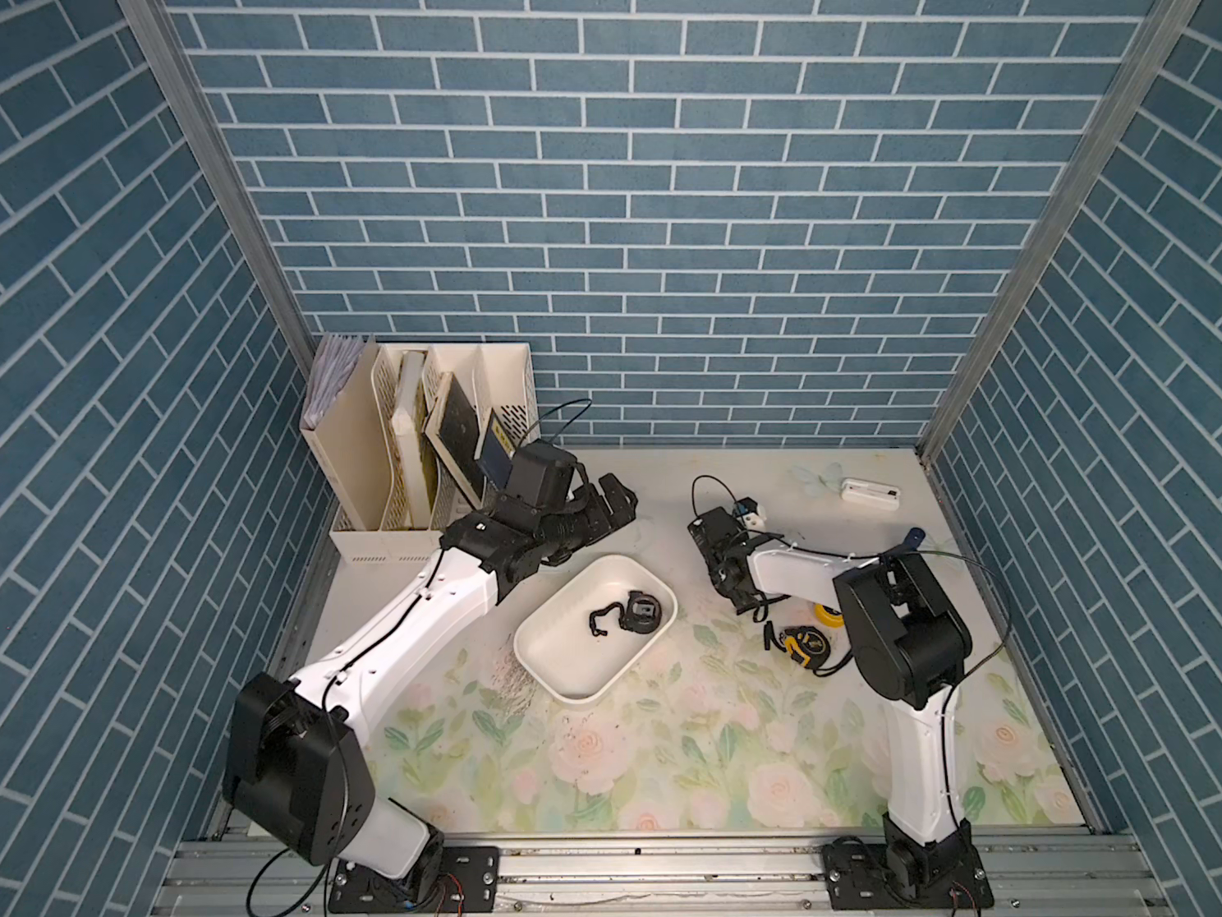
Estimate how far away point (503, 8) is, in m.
0.715
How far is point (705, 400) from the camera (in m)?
1.185
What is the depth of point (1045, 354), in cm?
94.0
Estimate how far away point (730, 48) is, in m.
0.744
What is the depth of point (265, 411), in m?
0.979
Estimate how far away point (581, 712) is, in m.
0.886
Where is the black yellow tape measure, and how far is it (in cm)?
(806, 644), 92.4 cm
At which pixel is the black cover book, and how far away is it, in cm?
(453, 435), 100.9 cm
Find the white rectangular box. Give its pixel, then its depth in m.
(888, 496), 1.143 m
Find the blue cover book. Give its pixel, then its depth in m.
(498, 450), 1.061 m
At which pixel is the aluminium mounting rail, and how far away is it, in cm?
(544, 881), 76.6 cm
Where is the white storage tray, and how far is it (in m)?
(586, 636), 0.964 m
